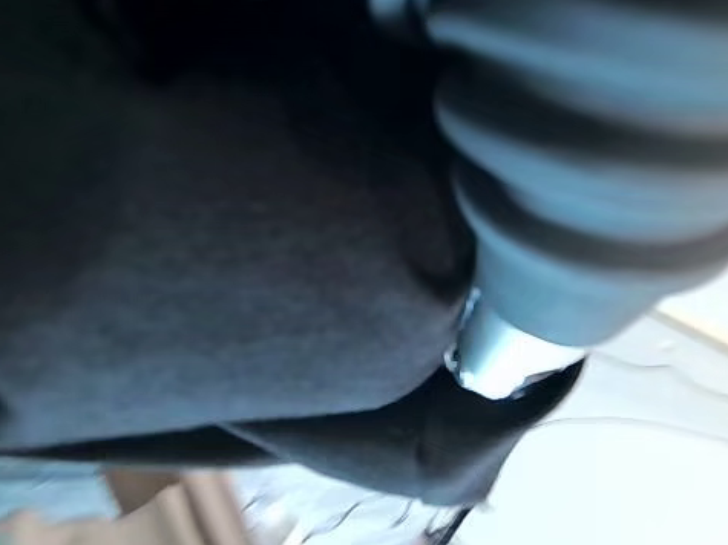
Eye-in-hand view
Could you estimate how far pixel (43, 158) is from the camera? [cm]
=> 6.2 cm
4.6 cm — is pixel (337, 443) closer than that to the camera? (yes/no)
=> no
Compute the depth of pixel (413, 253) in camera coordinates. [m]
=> 0.075 m
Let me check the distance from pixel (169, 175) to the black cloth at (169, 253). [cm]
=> 1.1 cm
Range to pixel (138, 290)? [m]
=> 0.065 m
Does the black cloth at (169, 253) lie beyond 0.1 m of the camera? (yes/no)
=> no
